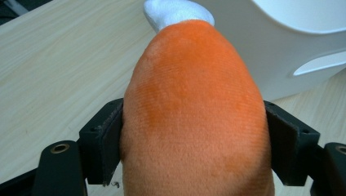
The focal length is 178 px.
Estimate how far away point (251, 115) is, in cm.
7.0
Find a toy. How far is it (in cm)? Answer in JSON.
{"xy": [196, 113], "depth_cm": 6.6}
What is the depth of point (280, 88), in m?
0.21
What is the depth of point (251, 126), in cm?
6.9
